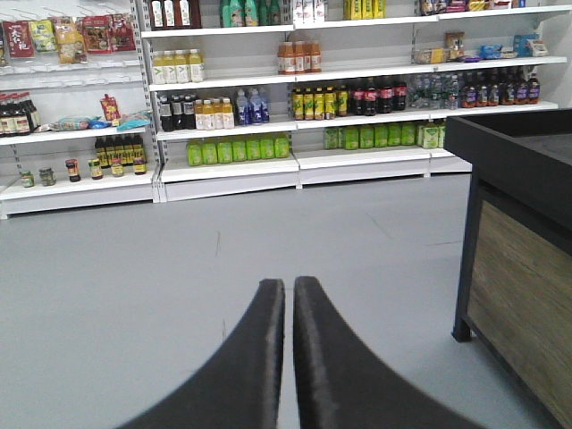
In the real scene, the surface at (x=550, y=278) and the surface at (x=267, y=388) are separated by 3.8 ft, point to point.
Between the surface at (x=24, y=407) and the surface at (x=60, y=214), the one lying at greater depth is the surface at (x=60, y=214).
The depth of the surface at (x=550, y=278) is 3.4 ft.
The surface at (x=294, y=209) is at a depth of 8.8 ft.
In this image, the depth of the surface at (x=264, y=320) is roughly 0.3 ft.
